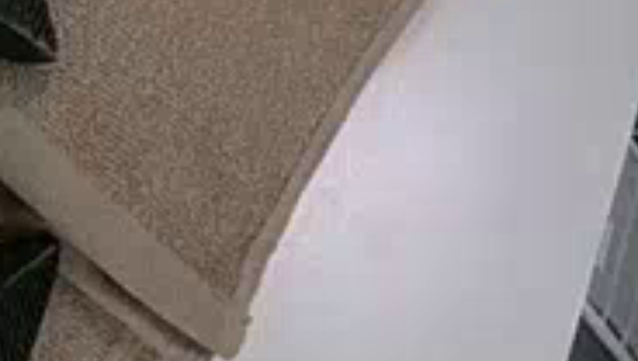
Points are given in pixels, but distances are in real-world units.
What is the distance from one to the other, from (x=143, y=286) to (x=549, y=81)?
0.270m

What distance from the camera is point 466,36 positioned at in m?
0.353

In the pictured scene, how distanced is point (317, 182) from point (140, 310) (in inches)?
3.66

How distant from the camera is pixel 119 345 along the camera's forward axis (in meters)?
0.210

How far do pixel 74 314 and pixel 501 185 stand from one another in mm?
221

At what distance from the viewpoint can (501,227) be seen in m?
0.357

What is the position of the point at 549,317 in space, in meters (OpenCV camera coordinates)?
(0.114, 0.067, 0.375)

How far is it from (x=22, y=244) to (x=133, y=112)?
48 mm

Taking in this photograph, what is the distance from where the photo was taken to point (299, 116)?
247 millimetres

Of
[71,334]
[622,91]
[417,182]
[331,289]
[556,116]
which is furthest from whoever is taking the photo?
[622,91]

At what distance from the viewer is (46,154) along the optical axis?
19.1 cm

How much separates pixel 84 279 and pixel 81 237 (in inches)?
0.53

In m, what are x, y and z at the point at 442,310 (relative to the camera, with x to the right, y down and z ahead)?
(0.052, 0.055, 0.322)

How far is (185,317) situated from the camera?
0.700 feet

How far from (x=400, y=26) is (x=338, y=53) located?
34 mm

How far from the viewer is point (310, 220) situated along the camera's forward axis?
0.277 m

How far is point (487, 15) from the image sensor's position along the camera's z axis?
366 mm

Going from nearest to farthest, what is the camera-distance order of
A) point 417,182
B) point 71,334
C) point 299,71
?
1. point 71,334
2. point 299,71
3. point 417,182

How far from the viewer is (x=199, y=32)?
22.8 cm

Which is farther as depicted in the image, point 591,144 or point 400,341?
point 591,144

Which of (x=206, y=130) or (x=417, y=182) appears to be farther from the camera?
(x=417, y=182)

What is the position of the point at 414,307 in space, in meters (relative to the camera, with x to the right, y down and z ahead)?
(0.039, 0.051, 0.311)

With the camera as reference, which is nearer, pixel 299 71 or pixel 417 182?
pixel 299 71
